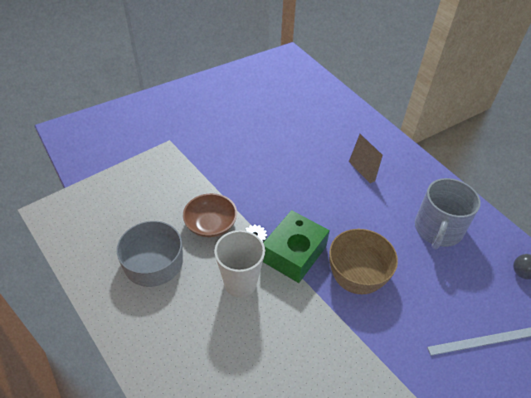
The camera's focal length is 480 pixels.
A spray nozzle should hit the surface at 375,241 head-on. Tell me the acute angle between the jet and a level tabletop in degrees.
11°
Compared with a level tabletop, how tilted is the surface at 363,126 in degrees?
0°
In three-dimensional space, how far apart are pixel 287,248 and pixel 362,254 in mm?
132 mm
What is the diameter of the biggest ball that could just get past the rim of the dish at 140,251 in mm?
94 mm
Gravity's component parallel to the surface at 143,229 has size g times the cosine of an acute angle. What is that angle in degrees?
2°
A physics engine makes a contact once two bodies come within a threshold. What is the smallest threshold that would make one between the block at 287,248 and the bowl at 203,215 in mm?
68 mm
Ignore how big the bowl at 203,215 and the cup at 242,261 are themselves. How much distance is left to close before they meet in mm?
56 mm
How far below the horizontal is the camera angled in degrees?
49°
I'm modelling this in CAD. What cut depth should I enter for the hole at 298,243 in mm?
19 mm
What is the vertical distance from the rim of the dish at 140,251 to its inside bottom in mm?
34 mm
